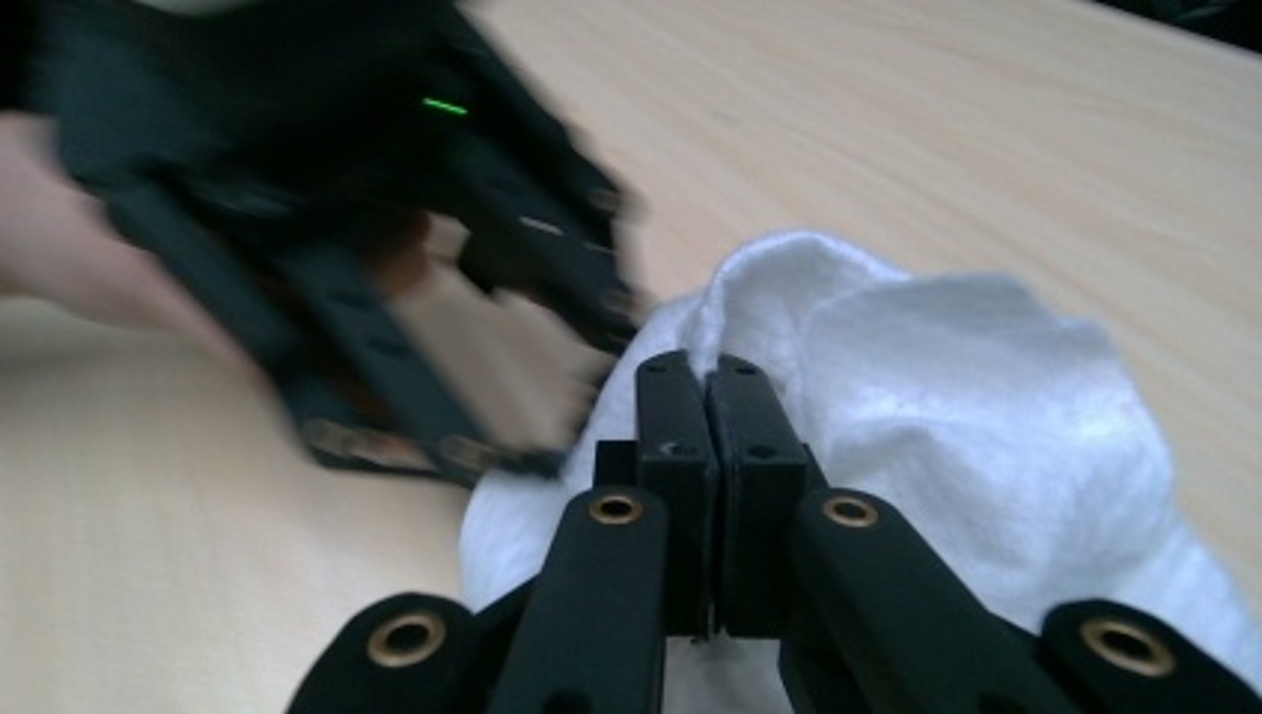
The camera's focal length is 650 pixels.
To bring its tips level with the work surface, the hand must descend three inches.
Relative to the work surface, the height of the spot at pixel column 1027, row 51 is zero inches.
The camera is seven inches above the work surface.
